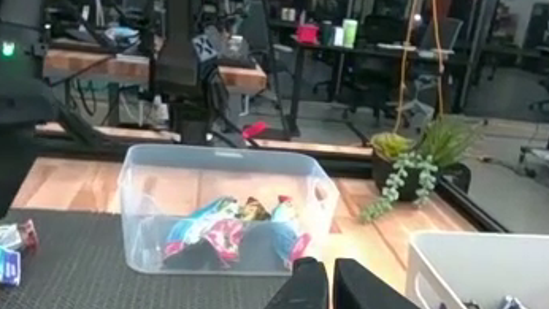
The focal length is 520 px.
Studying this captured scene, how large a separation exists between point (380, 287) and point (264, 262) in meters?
0.39

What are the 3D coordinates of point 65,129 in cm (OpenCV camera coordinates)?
(-29.3, -3.4, 74.1)

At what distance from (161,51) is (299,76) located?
3.43 metres

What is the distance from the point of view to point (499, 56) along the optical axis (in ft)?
13.83

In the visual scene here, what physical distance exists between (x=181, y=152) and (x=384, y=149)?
28.9cm

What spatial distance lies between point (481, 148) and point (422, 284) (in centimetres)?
419.0

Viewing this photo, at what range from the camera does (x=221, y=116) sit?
0.76 meters

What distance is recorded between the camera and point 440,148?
2.244 feet

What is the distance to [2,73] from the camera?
414mm

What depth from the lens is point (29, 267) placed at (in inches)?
17.48

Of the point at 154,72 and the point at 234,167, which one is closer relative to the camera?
the point at 234,167

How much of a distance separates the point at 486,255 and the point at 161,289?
0.904 feet

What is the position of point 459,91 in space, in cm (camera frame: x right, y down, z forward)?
(152.6, -51.7, 426.2)

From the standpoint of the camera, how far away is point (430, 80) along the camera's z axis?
4.21 metres

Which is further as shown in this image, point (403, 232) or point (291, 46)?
point (291, 46)

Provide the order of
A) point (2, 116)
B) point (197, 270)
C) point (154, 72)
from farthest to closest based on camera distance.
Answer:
point (154, 72) > point (197, 270) > point (2, 116)

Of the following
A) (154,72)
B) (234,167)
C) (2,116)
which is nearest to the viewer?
(2,116)

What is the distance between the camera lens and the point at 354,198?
0.70 m

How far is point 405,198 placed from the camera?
69.1 centimetres

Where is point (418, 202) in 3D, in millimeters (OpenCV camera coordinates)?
(194, 65, 688)

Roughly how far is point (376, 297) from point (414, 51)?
4133 mm

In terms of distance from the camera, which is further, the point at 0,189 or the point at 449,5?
the point at 449,5

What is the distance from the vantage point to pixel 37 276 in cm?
43.1
